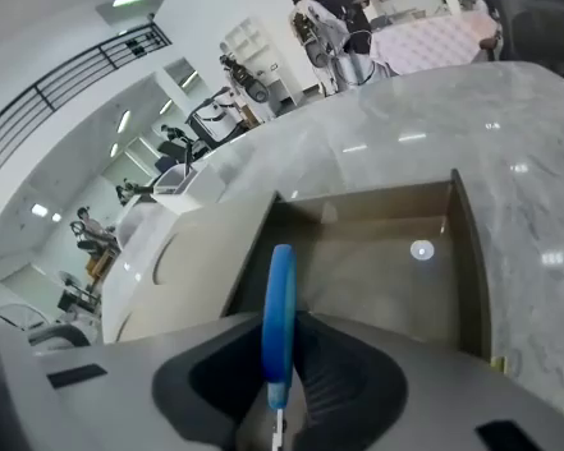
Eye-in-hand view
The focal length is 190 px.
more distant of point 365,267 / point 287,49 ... point 287,49
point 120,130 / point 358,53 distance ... 651.4 cm
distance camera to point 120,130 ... 437.4 cm
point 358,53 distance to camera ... 89.2 cm
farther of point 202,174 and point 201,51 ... point 201,51
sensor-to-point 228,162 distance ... 47.5 cm
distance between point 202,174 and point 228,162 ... 16.4 cm
